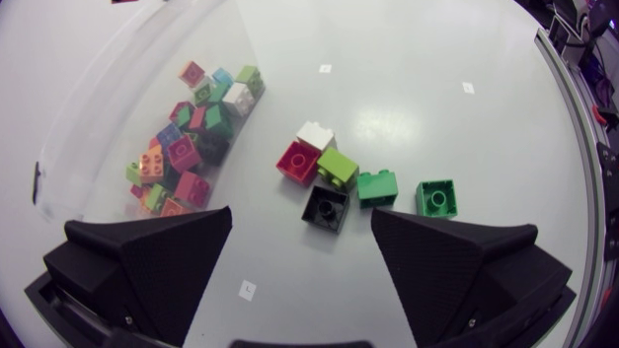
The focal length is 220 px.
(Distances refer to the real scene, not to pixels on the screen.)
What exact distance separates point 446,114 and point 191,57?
267 mm

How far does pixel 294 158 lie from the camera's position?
210 mm

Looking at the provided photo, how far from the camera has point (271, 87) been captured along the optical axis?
0.288 m

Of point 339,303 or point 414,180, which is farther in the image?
point 414,180

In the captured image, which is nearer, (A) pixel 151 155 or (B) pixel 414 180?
(A) pixel 151 155

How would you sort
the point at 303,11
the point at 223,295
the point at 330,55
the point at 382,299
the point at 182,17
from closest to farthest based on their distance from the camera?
the point at 182,17, the point at 382,299, the point at 223,295, the point at 330,55, the point at 303,11

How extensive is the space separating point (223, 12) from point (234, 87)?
88 mm

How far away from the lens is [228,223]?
10.1cm

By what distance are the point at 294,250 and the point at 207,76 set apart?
0.606 feet

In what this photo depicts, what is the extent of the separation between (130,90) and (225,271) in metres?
0.187

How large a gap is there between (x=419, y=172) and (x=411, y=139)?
0.120ft

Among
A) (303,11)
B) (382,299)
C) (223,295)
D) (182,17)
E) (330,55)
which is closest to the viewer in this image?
(182,17)

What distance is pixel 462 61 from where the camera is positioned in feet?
0.768

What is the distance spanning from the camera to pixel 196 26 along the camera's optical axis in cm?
14.5

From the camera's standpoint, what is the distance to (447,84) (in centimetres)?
22.7

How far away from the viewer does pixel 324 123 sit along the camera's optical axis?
0.244 m

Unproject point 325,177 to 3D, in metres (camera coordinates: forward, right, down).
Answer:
(0.198, 0.014, 0.004)

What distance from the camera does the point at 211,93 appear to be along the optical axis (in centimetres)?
19.8

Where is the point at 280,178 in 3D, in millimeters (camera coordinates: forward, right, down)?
(229, -29, 5)

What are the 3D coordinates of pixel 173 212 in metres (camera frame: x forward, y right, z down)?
(0.188, -0.132, 0.040)

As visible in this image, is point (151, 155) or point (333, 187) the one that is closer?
point (151, 155)

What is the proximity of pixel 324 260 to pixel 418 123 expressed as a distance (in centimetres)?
16.8

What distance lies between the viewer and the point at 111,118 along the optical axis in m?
0.103
